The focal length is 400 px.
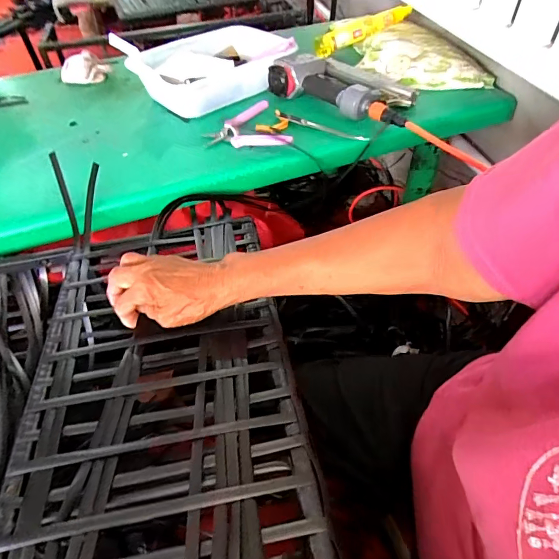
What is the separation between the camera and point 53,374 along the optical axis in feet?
1.273

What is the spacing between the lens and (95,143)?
67.9 centimetres

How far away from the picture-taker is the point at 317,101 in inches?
27.97

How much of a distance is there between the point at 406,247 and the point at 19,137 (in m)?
0.728

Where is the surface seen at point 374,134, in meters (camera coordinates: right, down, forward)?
(0.150, -0.228, 0.634)

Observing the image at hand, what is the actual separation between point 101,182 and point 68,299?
0.217 metres

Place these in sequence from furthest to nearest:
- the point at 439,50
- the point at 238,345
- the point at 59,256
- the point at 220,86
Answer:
1. the point at 439,50
2. the point at 220,86
3. the point at 59,256
4. the point at 238,345

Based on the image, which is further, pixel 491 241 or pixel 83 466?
pixel 83 466

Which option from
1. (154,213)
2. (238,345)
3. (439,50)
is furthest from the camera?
(439,50)

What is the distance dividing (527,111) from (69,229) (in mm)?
792

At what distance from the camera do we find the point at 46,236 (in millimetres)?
558

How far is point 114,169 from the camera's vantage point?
62.8cm

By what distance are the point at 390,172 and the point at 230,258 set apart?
0.961 metres

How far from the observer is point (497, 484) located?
24.5 cm

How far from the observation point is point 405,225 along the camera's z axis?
34.8 cm

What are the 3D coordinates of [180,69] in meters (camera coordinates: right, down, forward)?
(-0.172, -0.364, 0.699)

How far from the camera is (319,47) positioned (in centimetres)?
85.5

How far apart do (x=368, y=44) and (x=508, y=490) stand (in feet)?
2.903

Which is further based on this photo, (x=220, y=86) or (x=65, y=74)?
(x=65, y=74)

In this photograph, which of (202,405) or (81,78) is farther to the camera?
(81,78)

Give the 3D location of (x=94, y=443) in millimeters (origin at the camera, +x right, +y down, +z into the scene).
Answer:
(-153, 136, 333)

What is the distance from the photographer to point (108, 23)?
2.128m

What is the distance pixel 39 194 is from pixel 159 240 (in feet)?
1.023
